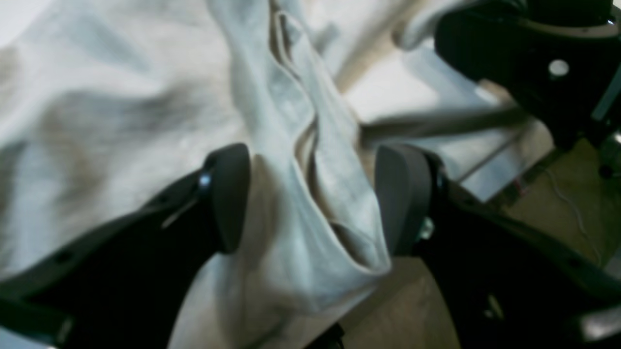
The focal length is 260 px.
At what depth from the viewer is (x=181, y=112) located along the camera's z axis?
5.15 inches

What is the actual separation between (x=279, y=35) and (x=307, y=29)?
0.60 inches

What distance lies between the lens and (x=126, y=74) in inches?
5.00

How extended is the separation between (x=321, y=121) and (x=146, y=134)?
0.286 feet

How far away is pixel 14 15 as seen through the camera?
0.119 metres

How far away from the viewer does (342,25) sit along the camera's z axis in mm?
141

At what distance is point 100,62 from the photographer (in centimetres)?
12.6

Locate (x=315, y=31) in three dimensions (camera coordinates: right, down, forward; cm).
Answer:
(0.0, -7.7, 13.9)

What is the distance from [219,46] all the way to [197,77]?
0.021m

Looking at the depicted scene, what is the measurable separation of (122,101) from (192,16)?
0.184 ft

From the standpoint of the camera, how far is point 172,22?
13.3 centimetres

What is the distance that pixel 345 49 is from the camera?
143 millimetres

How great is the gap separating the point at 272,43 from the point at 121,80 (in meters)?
0.075

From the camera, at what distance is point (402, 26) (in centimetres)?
15.3

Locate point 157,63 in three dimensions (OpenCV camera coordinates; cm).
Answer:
(-7.8, -5.6, 12.8)

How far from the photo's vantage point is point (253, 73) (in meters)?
0.137

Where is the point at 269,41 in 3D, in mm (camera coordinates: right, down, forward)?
(-24, -70, 136)

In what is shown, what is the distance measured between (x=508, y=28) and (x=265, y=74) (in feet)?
0.383
